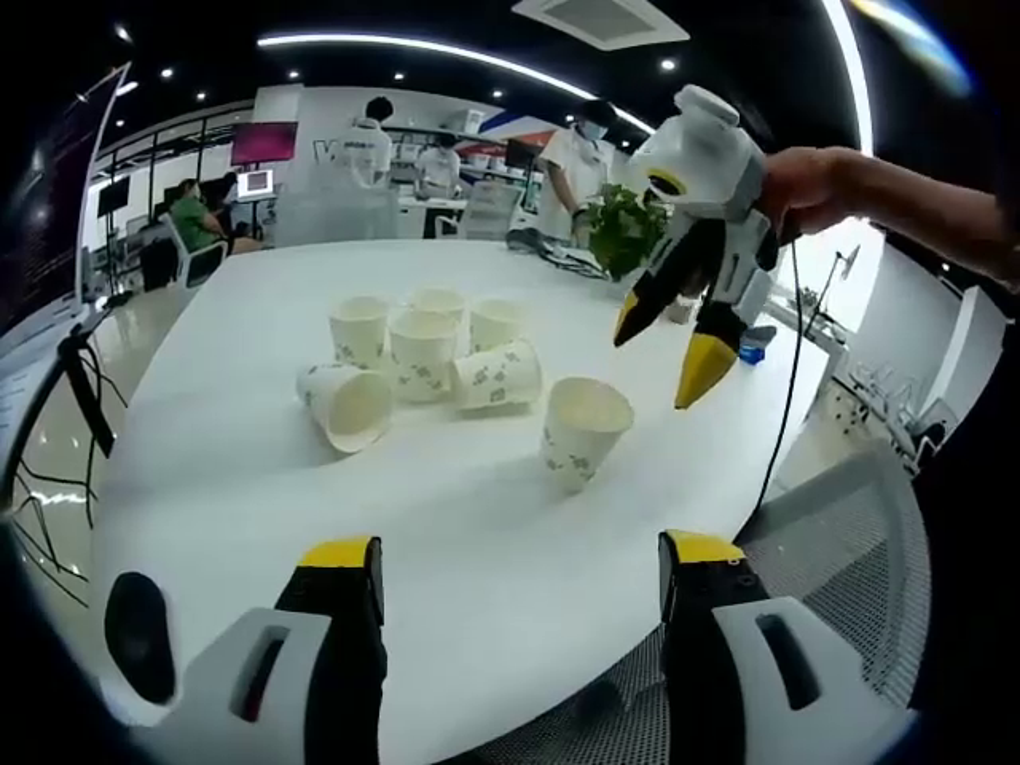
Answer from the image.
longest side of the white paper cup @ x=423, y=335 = 94mm
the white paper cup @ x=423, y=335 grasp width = 62mm
